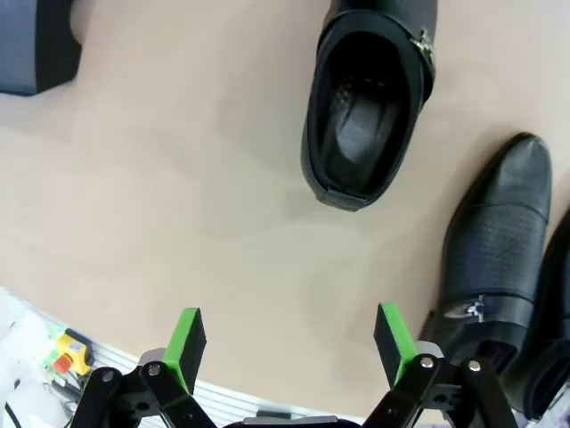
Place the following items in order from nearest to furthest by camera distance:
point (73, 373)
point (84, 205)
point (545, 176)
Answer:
point (545, 176)
point (84, 205)
point (73, 373)

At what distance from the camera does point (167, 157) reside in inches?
11.91

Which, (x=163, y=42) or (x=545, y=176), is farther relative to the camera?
(x=163, y=42)

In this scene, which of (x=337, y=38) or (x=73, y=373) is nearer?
(x=337, y=38)

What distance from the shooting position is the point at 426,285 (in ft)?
1.01

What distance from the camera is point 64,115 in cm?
30.3

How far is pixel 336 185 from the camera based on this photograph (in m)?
0.21

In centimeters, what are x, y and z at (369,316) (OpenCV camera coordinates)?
(9.0, 10.1, 32.9)

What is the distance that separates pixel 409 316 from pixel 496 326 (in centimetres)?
11.8

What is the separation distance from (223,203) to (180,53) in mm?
153

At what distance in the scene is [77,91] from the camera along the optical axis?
0.29 metres

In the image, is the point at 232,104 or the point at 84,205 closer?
the point at 232,104

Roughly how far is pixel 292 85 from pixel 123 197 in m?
0.21

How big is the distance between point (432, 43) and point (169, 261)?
1.061 ft

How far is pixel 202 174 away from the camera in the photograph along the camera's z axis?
0.995 ft

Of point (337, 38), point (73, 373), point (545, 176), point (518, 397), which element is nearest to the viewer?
point (337, 38)

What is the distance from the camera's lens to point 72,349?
582 millimetres

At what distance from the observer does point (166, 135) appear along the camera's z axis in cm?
29.5

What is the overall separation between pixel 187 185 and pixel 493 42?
326 millimetres

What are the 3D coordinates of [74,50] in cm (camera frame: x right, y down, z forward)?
(-22.9, -18.7, 26.4)

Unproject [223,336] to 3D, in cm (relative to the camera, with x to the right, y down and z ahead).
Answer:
(-7.4, 13.7, 36.8)

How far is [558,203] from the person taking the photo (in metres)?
0.25

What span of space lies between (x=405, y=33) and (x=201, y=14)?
19.2 centimetres
